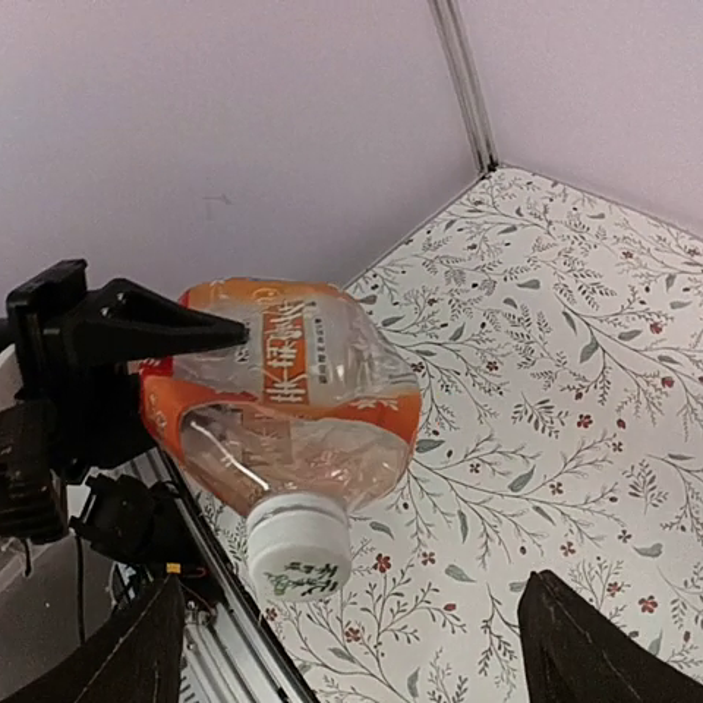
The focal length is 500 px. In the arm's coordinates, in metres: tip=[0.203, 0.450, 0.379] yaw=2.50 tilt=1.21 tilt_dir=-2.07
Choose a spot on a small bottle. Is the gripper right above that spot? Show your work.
Small bottle: at (292, 423)
Going straight down, the gripper lands at: (505, 679)
Error right in the image ≈ -0.035 m
Error up in the image ≈ 0.077 m
Image right, in the arm's axes = (cos(yaw), sin(yaw)) = (cos(2.50), sin(2.50)) = (-0.801, 0.598)
Image up, in the arm's axes = (-sin(yaw), cos(yaw)) = (-0.598, -0.801)
Move = error right × image right + error up × image up = -0.035 × (-0.801, 0.598) + 0.077 × (-0.598, -0.801) = (-0.018, -0.083) m
Target = tip + move = (0.203, 0.450) + (-0.018, -0.083) = (0.185, 0.367) m
Distance to move = √((-0.018)² + (-0.083)²) = 0.085 m
Lined up (within 0.02 m)? 0.085 ≥ 0.02, so no
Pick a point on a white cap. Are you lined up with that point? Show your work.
White cap: at (299, 530)
Going straight down, the gripper lands at: (505, 679)
Error right in the image ≈ -0.020 m
Error up in the image ≈ 0.025 m
Image right, in the arm's axes = (cos(yaw), sin(yaw)) = (cos(2.50), sin(2.50)) = (-0.801, 0.598)
Image up, in the arm's axes = (-sin(yaw), cos(yaw)) = (-0.598, -0.801)
Move = error right × image right + error up × image up = -0.020 × (-0.801, 0.598) + 0.025 × (-0.598, -0.801) = (0.001, -0.032) m
Target = tip + move = (0.203, 0.450) + (0.001, -0.032) = (0.204, 0.418) m
Distance to move = √(0.001² + (-0.032)²) = 0.032 m
Lined up (within 0.02 m)? 0.032 ≥ 0.02, so no
